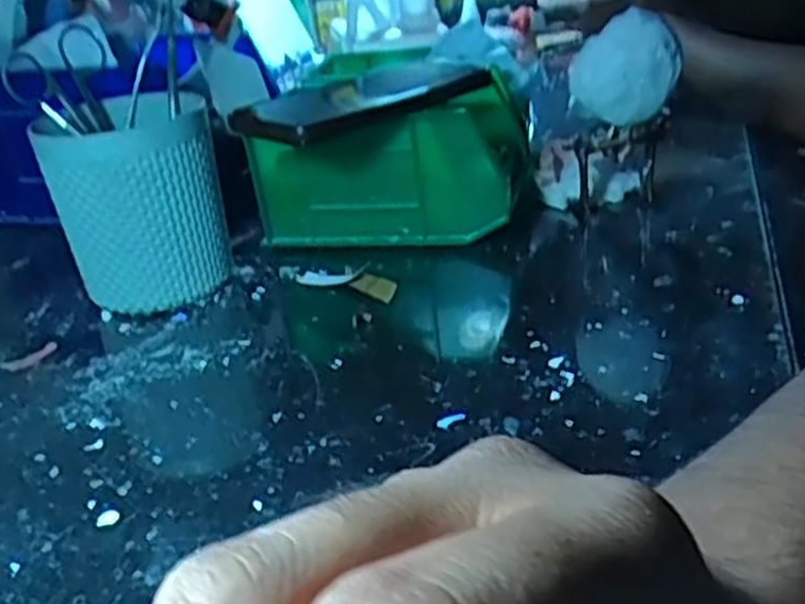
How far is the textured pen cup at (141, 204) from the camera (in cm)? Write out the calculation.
Endpoints: (110, 98), (169, 311)
True span ≈ 13.4 cm
Span in pixels = √((169 − 110)² + (311 − 98)²) = 221 px
Focal length ≈ 850 px
Depth = focal length × true span / span in pixels = 850 × 13.4 / 221 = 51.5 cm
